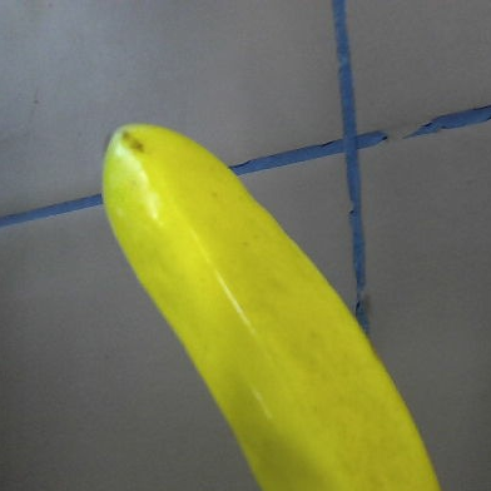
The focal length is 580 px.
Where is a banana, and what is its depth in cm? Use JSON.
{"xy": [310, 401], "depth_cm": 12.2}
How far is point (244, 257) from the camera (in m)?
0.135
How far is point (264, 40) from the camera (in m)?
0.448
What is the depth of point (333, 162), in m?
0.417
